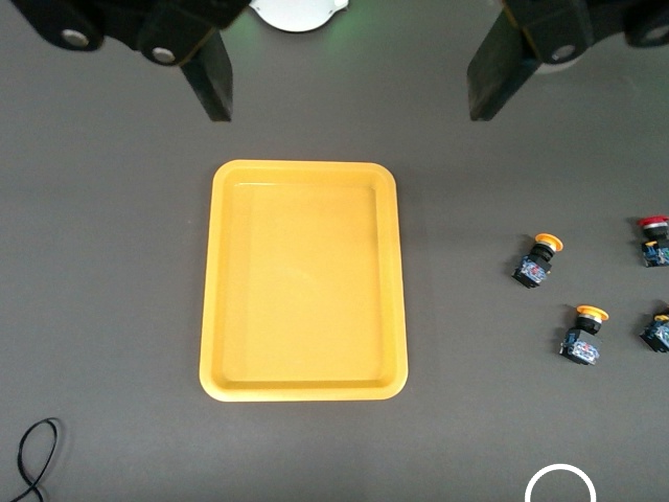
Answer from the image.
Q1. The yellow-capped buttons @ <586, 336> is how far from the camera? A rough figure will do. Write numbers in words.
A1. fifty-six centimetres

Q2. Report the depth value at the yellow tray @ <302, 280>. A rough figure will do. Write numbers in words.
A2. fifty-seven centimetres

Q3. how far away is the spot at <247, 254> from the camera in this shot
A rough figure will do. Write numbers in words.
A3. fifty-eight centimetres

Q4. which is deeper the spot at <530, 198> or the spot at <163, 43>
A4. the spot at <530, 198>

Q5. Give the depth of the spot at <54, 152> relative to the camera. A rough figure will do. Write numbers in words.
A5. sixty centimetres

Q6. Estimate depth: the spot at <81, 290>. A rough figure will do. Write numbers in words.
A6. fifty-five centimetres

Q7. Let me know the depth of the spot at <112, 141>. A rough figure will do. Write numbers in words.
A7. sixty-one centimetres

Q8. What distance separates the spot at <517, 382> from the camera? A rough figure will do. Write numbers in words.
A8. fifty-six centimetres

